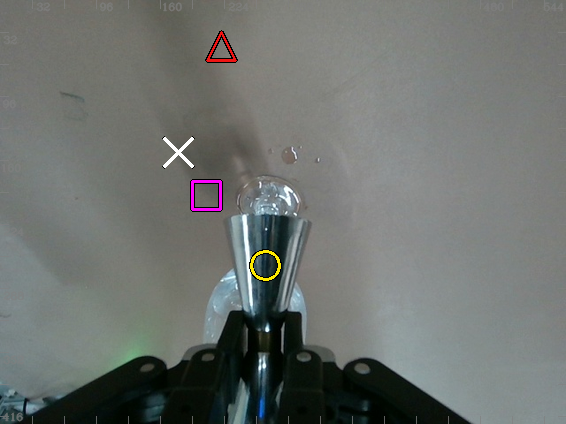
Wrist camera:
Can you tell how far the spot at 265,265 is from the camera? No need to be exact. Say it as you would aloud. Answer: Six inches
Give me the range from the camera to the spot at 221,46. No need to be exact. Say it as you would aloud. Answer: Eleven inches
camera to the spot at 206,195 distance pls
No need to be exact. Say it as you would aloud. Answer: Fourteen inches
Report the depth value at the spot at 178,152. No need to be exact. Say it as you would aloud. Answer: Thirteen inches
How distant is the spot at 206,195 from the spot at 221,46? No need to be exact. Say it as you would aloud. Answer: Six inches
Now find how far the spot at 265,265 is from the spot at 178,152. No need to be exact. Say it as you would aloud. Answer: Nine inches
